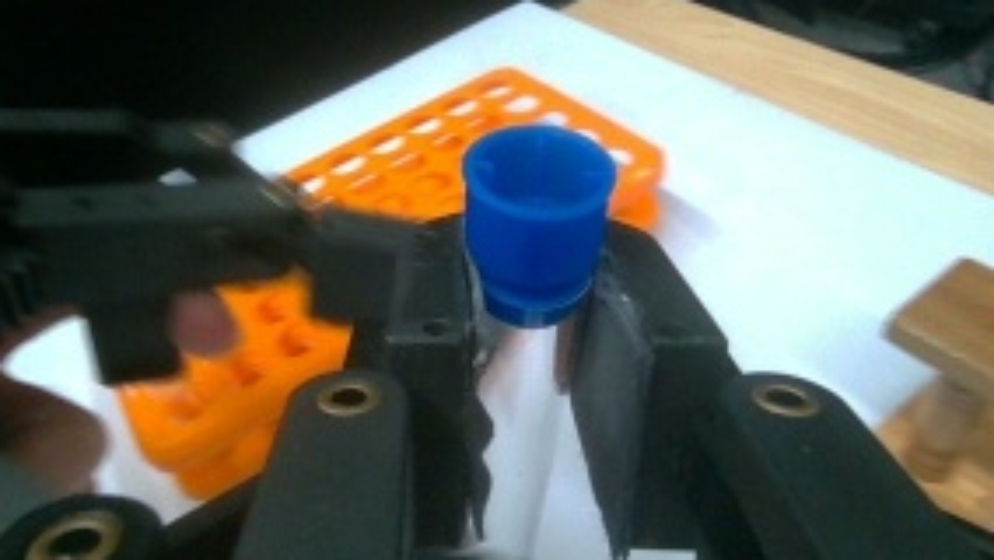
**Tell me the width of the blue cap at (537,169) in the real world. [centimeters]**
1.2 centimeters

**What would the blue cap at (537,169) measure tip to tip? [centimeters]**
2.0 centimeters

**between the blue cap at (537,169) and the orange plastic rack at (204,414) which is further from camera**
the orange plastic rack

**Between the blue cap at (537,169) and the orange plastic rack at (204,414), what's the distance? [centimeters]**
23.0 centimeters

